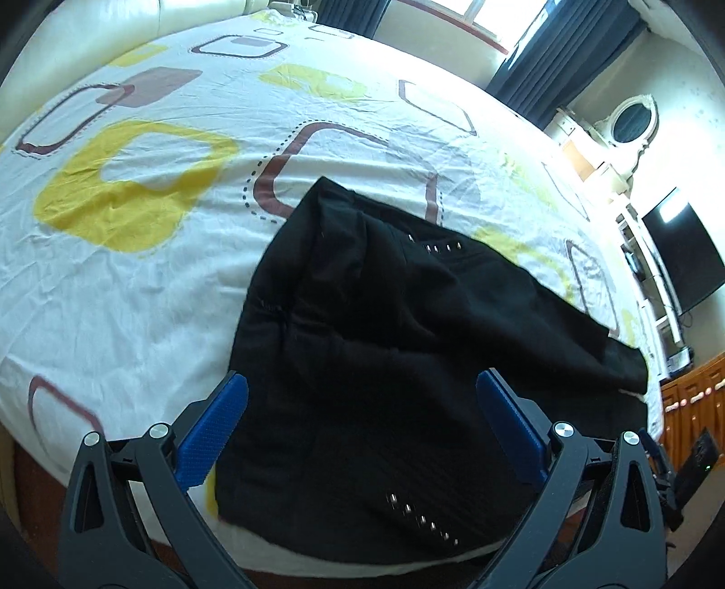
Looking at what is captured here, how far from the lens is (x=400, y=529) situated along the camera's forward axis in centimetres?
14.0

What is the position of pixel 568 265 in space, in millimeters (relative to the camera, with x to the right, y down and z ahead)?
(404, -53, 432)

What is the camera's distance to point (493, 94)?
219.6 centimetres

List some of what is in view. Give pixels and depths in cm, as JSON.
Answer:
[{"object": "pants", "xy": [362, 362], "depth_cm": 18.1}]

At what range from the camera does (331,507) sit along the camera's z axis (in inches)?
5.45

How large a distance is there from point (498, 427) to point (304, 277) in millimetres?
153

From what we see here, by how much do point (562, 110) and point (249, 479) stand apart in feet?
11.688

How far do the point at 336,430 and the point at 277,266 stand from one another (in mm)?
119

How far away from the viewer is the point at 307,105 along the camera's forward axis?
36.9 centimetres

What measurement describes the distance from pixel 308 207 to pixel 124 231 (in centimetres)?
17.2

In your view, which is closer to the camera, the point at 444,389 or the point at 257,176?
the point at 444,389

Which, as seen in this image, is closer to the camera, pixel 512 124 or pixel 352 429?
pixel 352 429

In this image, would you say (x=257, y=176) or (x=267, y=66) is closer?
(x=257, y=176)

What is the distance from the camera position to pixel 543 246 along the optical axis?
415 mm

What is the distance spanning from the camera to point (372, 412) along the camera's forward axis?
0.175 metres

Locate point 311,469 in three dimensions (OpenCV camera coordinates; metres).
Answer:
(-0.031, 0.111, 0.148)

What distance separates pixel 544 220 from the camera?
1.572ft

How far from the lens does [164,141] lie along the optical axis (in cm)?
23.8
